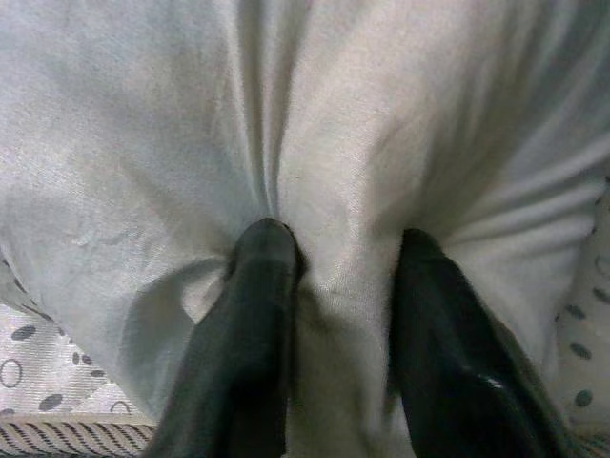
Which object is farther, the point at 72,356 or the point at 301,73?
the point at 72,356

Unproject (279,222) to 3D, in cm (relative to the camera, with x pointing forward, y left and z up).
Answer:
(8.9, 0.7, 0.0)

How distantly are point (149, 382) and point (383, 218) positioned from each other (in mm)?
62

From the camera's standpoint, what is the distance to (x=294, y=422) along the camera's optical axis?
0.243 feet

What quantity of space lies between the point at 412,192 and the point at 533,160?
0.04 metres

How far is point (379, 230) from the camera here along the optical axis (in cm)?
7.4

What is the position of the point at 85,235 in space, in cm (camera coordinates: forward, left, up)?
(8.0, 4.6, -0.3)

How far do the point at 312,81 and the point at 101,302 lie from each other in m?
0.06

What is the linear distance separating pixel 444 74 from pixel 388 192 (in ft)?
0.08

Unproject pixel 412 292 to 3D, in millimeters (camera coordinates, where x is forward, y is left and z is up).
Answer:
(71, -19, -13)

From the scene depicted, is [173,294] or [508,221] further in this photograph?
[508,221]

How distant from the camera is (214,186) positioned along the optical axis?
0.287ft

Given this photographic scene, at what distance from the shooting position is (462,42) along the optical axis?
71mm

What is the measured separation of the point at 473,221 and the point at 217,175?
0.07m

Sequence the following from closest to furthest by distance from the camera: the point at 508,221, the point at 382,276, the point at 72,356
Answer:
the point at 382,276 < the point at 508,221 < the point at 72,356

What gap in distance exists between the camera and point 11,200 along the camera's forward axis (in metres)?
0.08

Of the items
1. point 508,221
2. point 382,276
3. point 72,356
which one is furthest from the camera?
point 72,356

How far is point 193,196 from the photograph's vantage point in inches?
3.35

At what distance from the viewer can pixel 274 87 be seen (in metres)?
0.08

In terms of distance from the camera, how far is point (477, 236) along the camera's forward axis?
105mm

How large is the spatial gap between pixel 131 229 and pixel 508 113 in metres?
0.08

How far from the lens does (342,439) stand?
76 millimetres
